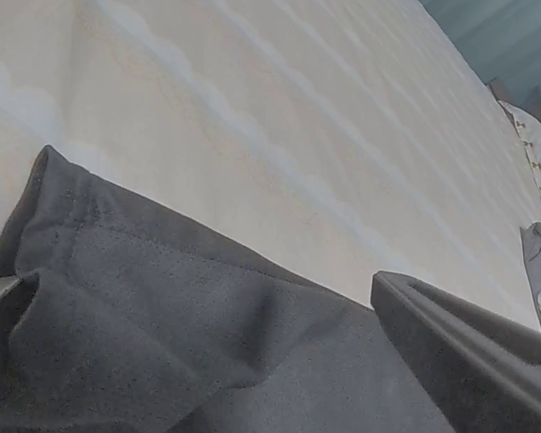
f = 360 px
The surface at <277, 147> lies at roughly twenty centimetres from the camera.
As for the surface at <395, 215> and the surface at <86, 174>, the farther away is the surface at <395, 215>.
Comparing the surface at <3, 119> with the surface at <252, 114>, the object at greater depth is the surface at <252, 114>.
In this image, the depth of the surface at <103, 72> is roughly thirteen centimetres.
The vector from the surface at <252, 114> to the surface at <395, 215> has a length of fourteen centimetres.
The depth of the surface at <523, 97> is one hundred sixty-one centimetres.
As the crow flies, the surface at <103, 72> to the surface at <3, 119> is five centimetres.
